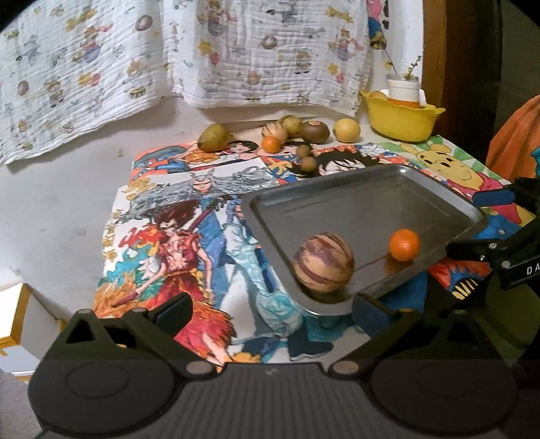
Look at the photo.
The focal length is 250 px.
If I tell someone standing where the camera is to look right of the striped round fruit located at column 323, row 262 to find the pear, is that correct advice?
no

Which of the pear or the small orange located at column 404, row 245 would a compact lightbox more easily hold for photographing?
the small orange

Sweeping your gaze up the frame from its lower edge, which would you notice first, the pear or the small orange located at column 404, row 245?
the small orange

If the two objects were slid sideways until they lined up along the camera's line of sight, which would block the other from view, the striped round fruit located at column 323, row 262 or the pear?
the striped round fruit

If the lens is focused on the pear, should I tell the photographer to turn the focus nearer or farther to sharpen the striped round fruit located at column 323, row 262?
nearer

After turning the picture upside down, would the striped round fruit located at column 323, row 262 end up nearer the top edge than the pear?
yes

